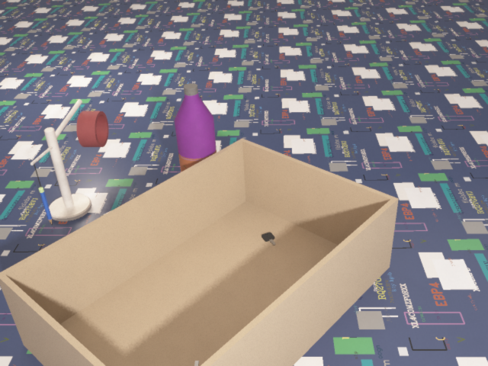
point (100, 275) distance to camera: 3.4 feet.
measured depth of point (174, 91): 6.3 feet.
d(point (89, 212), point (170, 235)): 0.9 feet.
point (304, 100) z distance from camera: 6.0 feet.
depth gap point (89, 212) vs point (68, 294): 1.1 feet.
